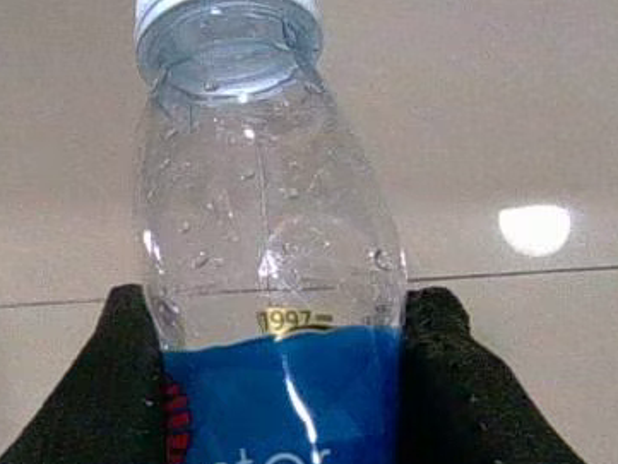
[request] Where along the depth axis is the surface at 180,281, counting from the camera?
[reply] ~8.3 centimeters
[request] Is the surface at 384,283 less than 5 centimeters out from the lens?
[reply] Nope
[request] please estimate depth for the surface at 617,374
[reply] ~66.6 centimeters
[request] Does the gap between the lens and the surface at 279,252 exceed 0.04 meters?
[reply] Yep
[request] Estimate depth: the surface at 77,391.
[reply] ~6.9 centimeters
